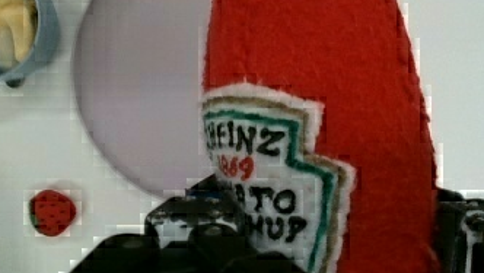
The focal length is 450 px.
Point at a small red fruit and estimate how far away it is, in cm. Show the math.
Position in the image: (51, 206)
Opposite edges: (35, 196), (66, 227)
Size in the image = sqrt((66 - 35)^2 + (227 - 196)^2) = 44 px
True size ≈ 4.2 cm
Distance from the camera = focal length * true size / size in the image = 450 * 4.2 / 44 = 43.0 cm
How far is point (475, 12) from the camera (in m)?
0.415
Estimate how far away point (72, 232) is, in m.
0.436
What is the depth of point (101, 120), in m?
0.416
